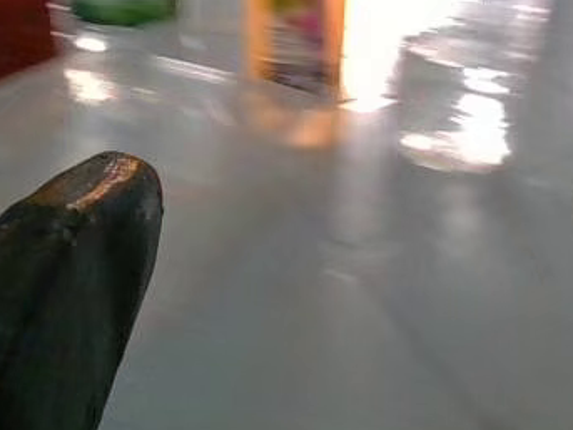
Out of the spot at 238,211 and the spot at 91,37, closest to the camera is the spot at 238,211.
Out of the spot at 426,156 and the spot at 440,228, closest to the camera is the spot at 440,228.
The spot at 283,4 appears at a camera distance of 30.6 cm.
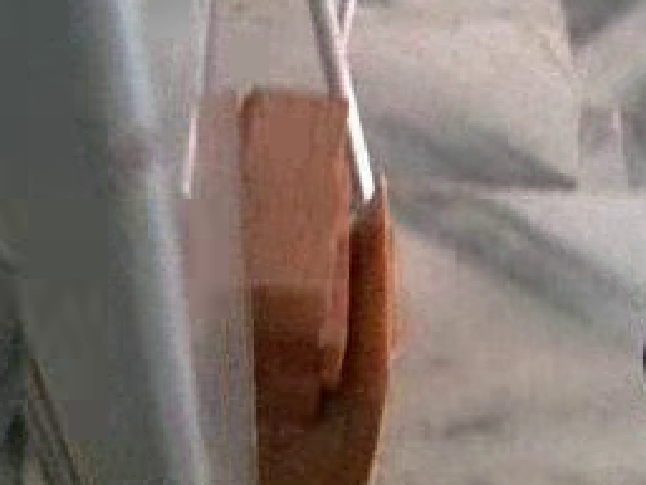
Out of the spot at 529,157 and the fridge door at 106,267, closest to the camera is the fridge door at 106,267.
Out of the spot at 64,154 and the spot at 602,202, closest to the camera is the spot at 64,154.
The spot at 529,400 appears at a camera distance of 92.5 cm.
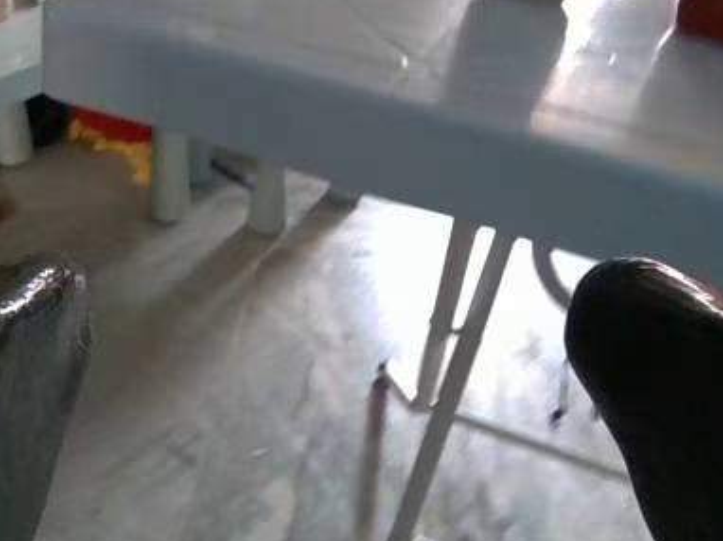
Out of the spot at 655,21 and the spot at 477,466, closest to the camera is the spot at 655,21.
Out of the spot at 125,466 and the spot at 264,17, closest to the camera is the spot at 264,17.
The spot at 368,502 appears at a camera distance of 106.9 cm.
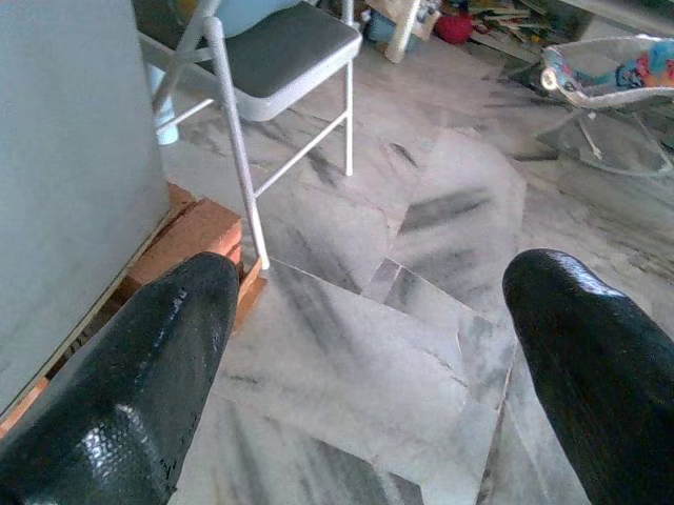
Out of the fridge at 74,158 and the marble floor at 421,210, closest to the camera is the fridge.
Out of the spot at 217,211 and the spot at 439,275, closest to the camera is the spot at 217,211.
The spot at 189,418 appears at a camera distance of 7.4 cm.
